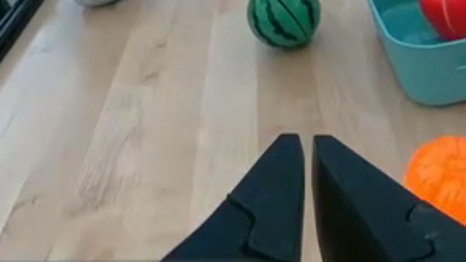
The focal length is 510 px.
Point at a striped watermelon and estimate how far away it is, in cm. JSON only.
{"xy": [285, 11], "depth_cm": 41.6}
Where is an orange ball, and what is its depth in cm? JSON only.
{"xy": [457, 179], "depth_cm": 25.6}
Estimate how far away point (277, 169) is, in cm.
8.7
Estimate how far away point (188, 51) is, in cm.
49.4
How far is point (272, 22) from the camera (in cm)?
41.9
